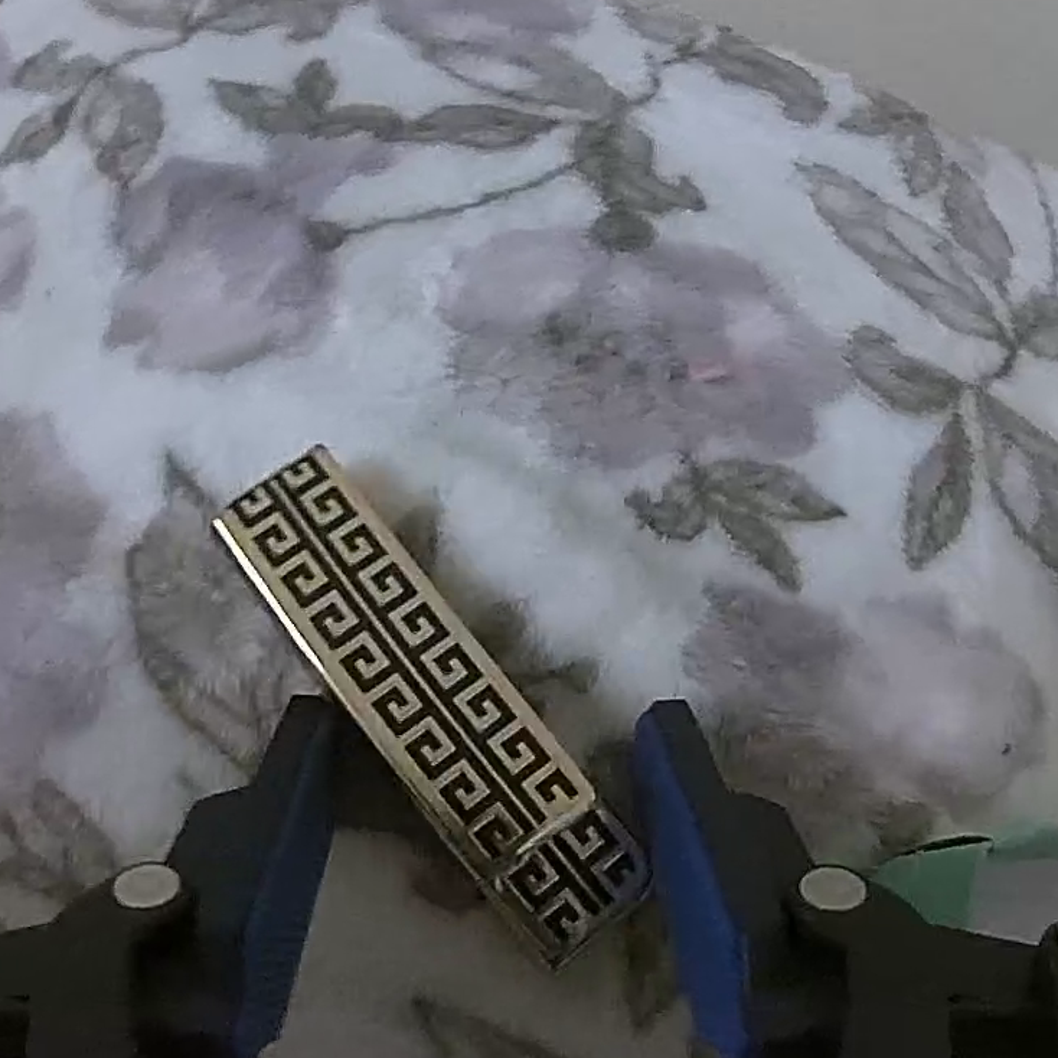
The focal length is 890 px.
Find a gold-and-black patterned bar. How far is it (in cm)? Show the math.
Position in the image: (474, 756)
Edge pixels: (376, 747), (491, 657)
Apparent size = sqrt((491 - 376)**2 + (747 - 657)**2) = 146 px
Real size ~ 2.0 cm
Distance = focal length * real size / apparent size = 890 * 2.0 / 146 = 12.2 cm
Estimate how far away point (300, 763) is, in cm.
10.3
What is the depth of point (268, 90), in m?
0.189
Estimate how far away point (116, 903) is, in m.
0.074
